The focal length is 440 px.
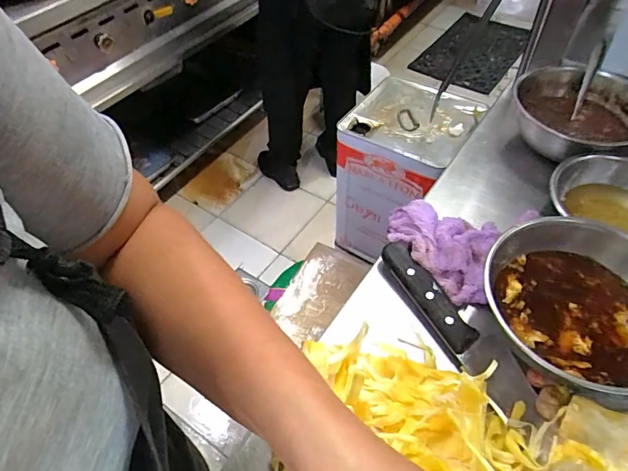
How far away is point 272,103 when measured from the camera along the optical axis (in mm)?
1742

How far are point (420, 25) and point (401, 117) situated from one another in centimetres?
179.6

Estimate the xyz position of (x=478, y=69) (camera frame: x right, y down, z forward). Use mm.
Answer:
(793, -799, 2110)

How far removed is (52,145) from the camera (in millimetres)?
213

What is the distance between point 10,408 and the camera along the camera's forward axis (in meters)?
0.157

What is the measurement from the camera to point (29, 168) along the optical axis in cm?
20.5

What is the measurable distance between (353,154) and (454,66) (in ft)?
5.111

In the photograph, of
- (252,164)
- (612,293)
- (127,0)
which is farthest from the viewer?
(252,164)

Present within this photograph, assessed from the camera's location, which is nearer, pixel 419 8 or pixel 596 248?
pixel 596 248

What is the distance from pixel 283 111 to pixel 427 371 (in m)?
1.496

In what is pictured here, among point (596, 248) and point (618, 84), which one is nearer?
point (596, 248)

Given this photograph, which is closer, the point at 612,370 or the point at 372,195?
the point at 612,370

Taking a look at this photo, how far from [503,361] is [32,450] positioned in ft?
1.220

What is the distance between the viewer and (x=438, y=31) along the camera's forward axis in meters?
2.294

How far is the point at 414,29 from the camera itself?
2369 millimetres

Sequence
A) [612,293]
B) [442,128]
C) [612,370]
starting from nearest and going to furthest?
[612,370], [612,293], [442,128]

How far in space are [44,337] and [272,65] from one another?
1667 mm

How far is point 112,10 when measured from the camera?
108.5 centimetres

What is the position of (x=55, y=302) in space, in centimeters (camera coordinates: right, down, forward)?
(-10.9, 2.8, 18.5)

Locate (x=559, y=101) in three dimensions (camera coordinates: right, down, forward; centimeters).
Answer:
(34.3, -18.7, 61.2)

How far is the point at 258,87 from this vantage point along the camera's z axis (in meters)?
1.733

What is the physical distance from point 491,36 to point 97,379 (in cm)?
260.5

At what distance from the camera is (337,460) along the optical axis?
20.4 cm
